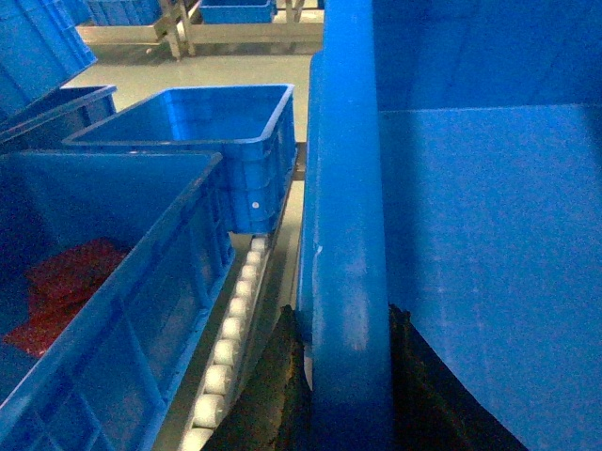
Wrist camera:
Taking 21 centimeters as the threshold, is the blue crate at column 113, row 309 beyond it from the camera? Yes or no?
=> Yes.
How far is it from pixel column 51, row 241 over to pixel column 321, row 386?
=> Approx. 68.3 centimeters.
Camera-to-pixel column 321, row 386 range?
=> Approx. 7.3 centimeters.
Does pixel column 265, row 398 sit beyond the 10 centimeters mark from the camera? Yes or no?
=> No.
